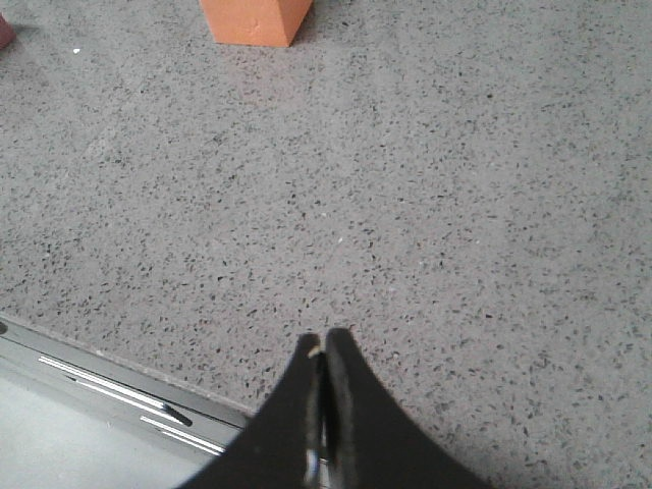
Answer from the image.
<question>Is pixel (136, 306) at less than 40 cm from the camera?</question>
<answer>Yes</answer>
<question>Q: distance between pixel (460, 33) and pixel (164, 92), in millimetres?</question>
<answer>208</answer>
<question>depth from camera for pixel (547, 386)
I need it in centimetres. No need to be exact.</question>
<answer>20</answer>
